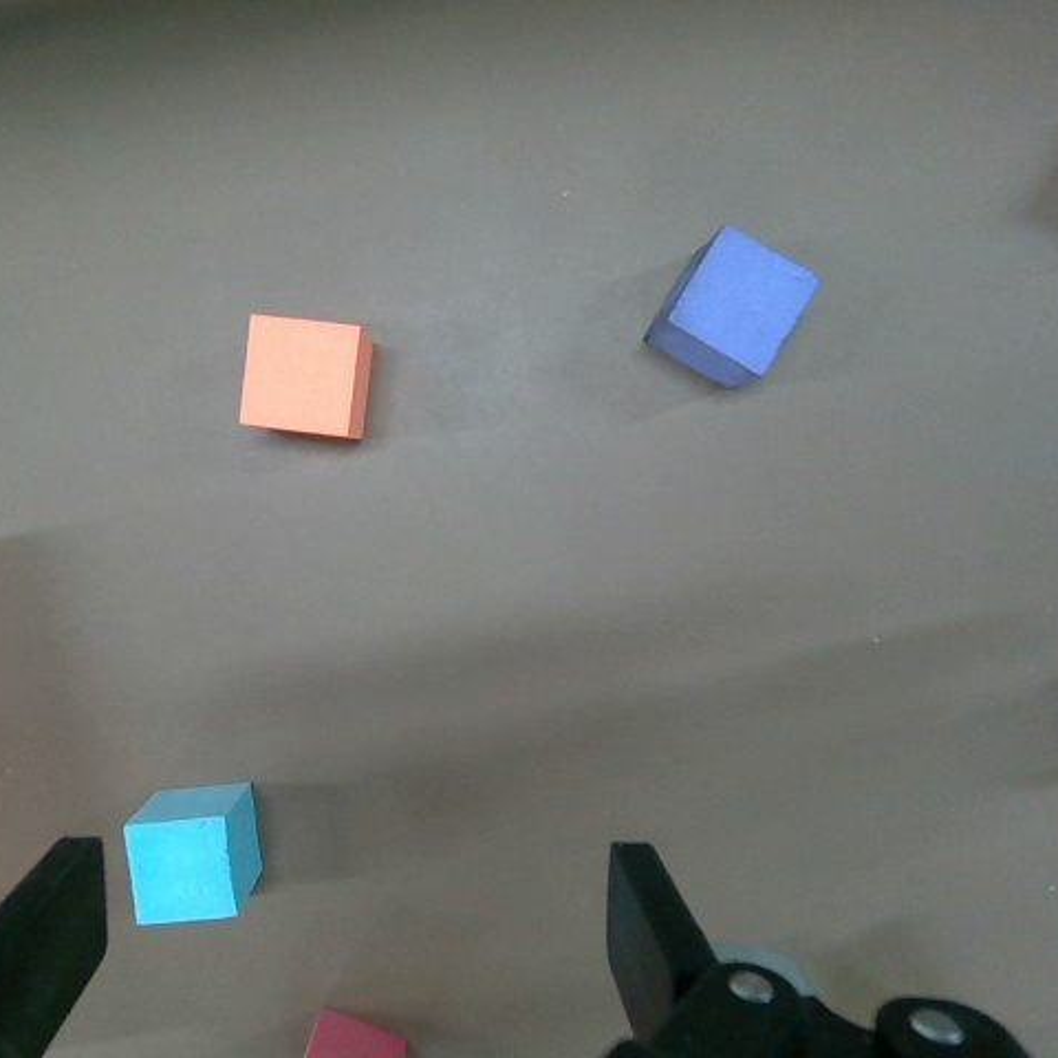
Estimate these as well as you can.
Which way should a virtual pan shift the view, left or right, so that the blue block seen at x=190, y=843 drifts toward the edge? right
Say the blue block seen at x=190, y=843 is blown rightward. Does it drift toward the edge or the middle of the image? the middle
